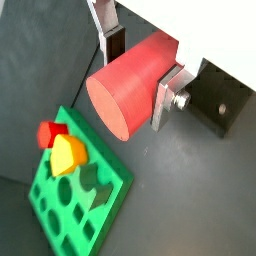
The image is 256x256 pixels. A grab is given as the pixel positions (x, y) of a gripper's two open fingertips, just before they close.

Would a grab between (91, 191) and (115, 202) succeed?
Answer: No

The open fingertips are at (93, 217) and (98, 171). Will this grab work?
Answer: Yes

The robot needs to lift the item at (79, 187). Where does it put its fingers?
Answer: [[86, 161], [97, 211]]

